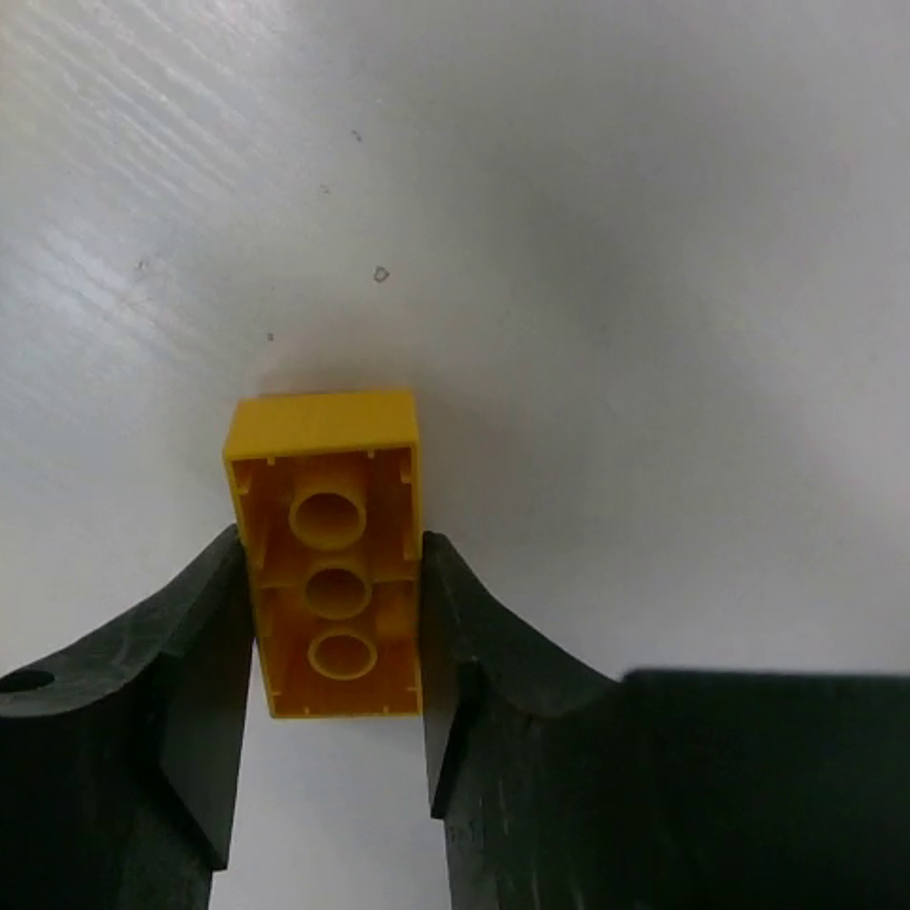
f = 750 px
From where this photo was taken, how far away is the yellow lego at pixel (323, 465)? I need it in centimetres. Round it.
From the viewpoint of this photo, the yellow lego at pixel (323, 465) is 12 cm away.
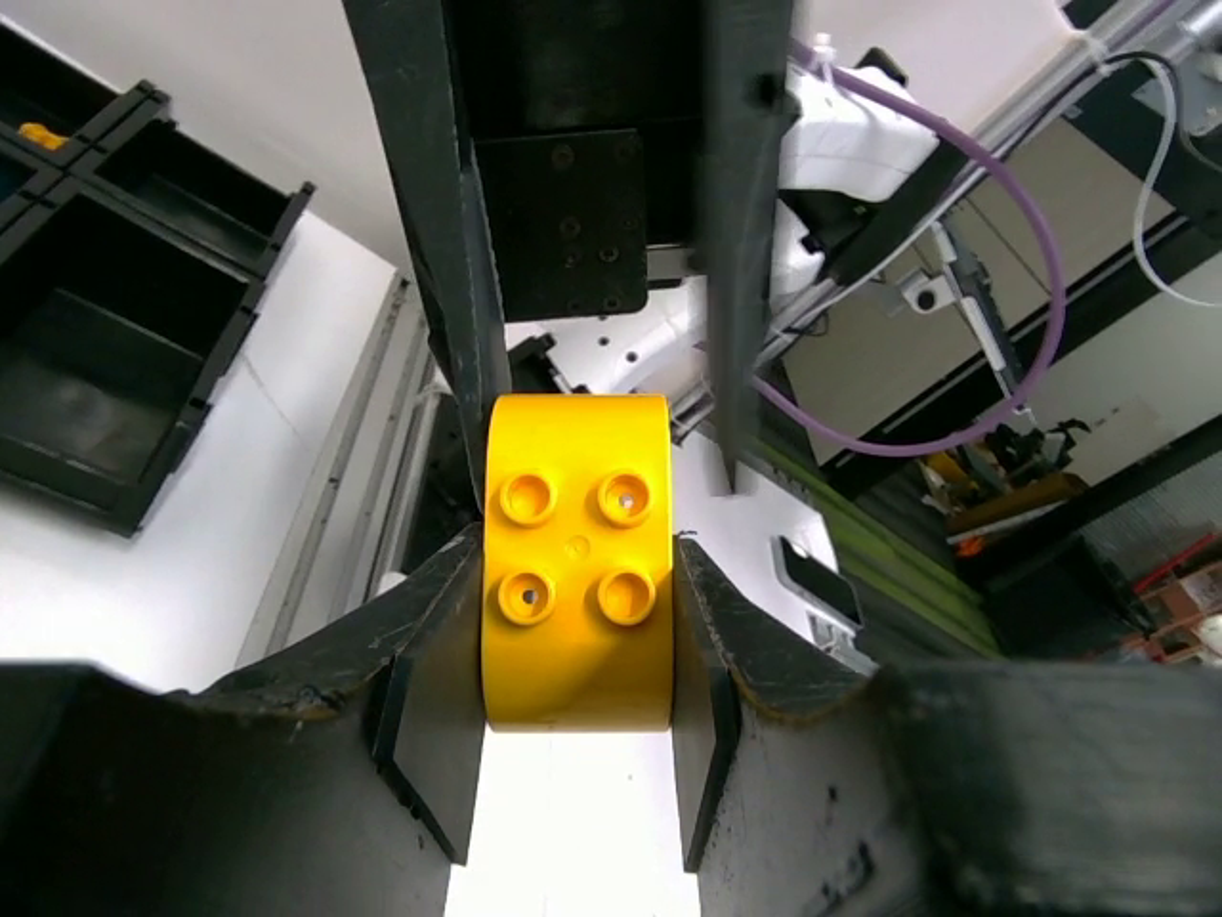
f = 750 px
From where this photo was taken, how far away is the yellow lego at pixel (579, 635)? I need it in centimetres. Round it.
From the viewpoint of this photo, the yellow lego at pixel (579, 635) is 12 cm away.
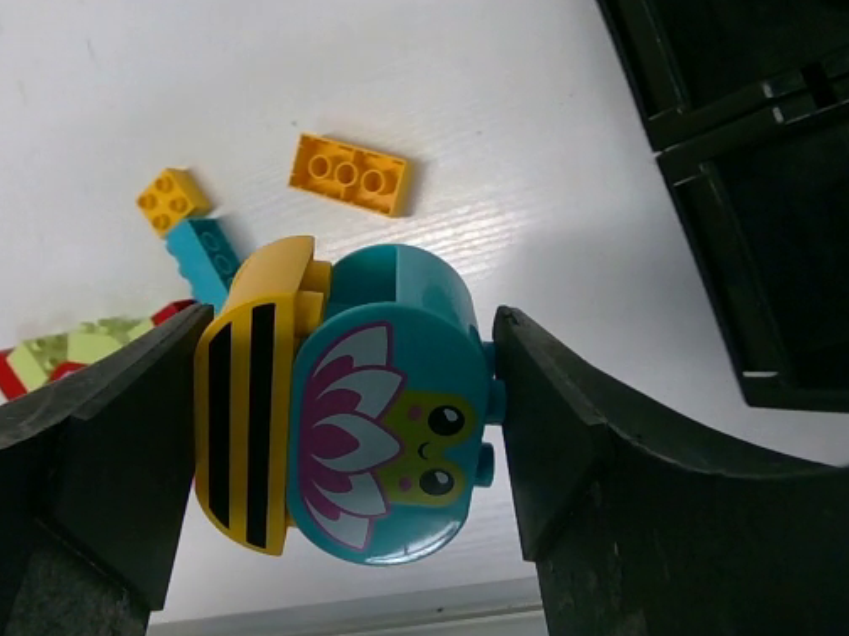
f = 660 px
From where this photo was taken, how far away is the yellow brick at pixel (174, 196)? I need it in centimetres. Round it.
From the viewpoint of this photo, the yellow brick at pixel (174, 196) is 40 cm away.
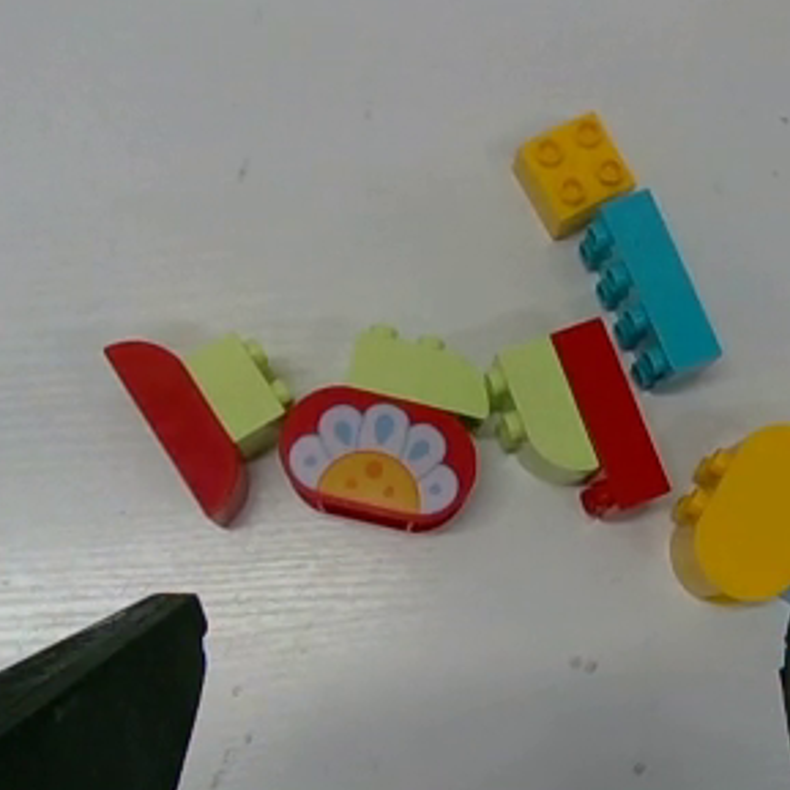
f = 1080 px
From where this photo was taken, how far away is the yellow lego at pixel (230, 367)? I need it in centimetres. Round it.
From the viewpoint of this photo, the yellow lego at pixel (230, 367) is 34 cm away.
